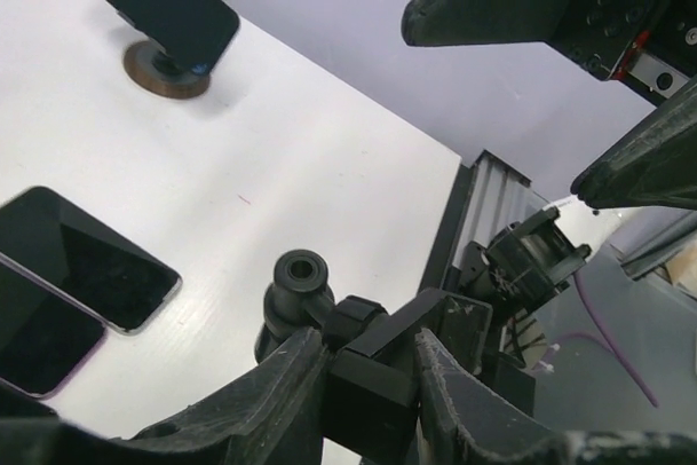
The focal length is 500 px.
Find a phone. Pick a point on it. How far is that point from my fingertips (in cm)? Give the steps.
Where the fingertips would meet: pixel (369, 335), depth: about 14.9 cm
Phone: pixel (40, 231), depth: about 39.5 cm
Ahead = object depth - fingertip depth = 39.5 - 14.9 = 24.6 cm
Right of the fingertips: about -27.2 cm
Down from the fingertips: about -5.5 cm
Total distance = sqrt(ahead^2 + right^2 + down^2) = sqrt(24.6^2 + (-27.2)^2 + (-5.5)^2) = 37.1 cm
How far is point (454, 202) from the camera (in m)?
0.69
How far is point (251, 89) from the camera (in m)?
0.62
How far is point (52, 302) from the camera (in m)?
0.37
